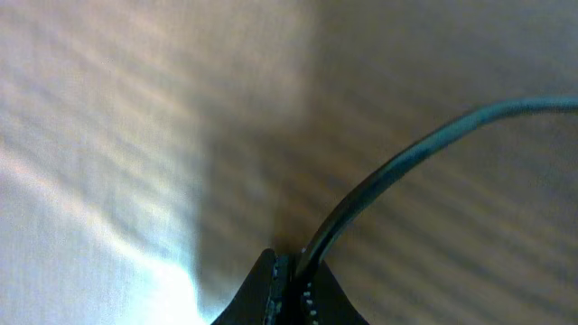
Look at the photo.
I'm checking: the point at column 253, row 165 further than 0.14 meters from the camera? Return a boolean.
false
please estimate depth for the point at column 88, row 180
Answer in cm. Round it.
10 centimeters
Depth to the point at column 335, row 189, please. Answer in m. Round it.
0.10 meters
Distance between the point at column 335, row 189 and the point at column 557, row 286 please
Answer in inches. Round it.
3 inches
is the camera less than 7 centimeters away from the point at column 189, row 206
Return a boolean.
false
